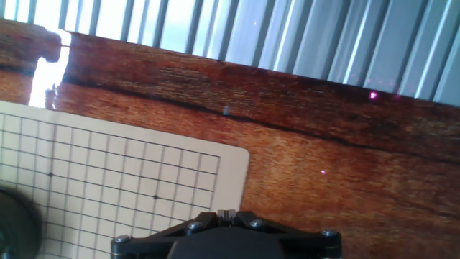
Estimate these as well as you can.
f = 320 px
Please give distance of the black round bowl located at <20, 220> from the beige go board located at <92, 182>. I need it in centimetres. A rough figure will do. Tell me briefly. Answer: About 9 centimeters, straight-line.
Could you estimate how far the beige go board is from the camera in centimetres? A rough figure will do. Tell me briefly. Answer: That's 42 centimeters.
